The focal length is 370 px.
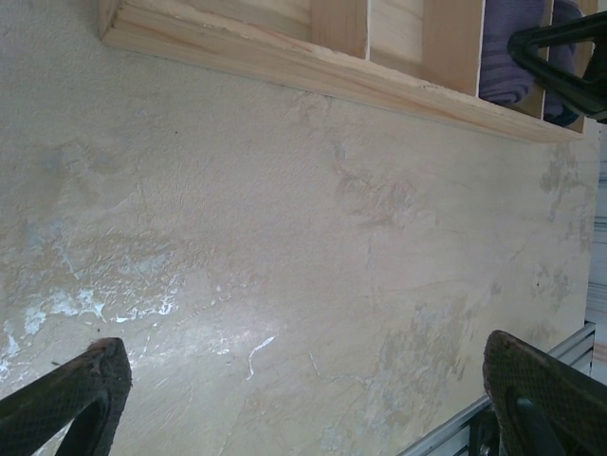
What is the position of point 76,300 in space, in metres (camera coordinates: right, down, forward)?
(-0.100, 0.034, 0.165)

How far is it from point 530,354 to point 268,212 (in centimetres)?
16.2

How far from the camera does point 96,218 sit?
166 mm

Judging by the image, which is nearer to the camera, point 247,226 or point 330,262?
point 247,226

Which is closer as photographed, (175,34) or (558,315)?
(175,34)

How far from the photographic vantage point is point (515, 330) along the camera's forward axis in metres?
0.448

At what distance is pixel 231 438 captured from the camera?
22.2cm

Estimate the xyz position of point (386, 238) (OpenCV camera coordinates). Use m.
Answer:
(0.067, 0.010, 0.287)

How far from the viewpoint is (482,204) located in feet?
1.213

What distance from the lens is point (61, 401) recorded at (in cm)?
7.2

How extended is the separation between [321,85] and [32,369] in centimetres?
20.0

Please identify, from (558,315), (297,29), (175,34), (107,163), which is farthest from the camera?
(558,315)

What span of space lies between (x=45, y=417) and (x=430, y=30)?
311 mm

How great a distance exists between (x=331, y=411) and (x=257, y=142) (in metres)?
0.199

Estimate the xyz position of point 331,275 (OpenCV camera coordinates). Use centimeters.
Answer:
(2.2, 3.5, 25.6)

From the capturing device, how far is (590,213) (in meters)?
0.573

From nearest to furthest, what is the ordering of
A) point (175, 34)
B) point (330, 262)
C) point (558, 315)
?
point (175, 34), point (330, 262), point (558, 315)

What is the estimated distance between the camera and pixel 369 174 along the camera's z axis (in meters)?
0.268

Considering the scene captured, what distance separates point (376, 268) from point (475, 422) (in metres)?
0.258

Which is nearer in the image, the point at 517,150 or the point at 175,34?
the point at 175,34

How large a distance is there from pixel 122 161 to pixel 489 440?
0.455 meters

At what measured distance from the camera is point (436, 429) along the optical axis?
362 mm

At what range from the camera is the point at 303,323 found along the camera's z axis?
0.246 metres
